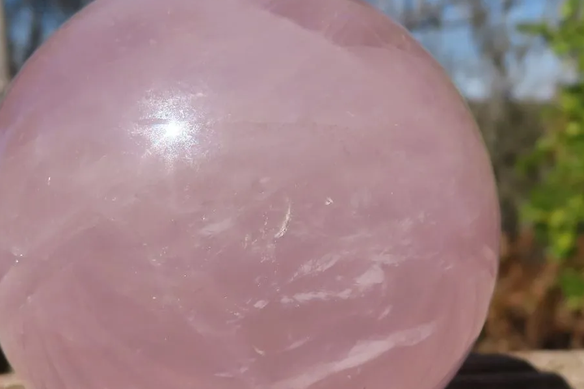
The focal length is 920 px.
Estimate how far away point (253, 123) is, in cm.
10.7
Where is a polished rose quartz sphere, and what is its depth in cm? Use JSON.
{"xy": [233, 225], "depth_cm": 10.6}
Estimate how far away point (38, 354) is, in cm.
11.8
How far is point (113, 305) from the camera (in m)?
0.110
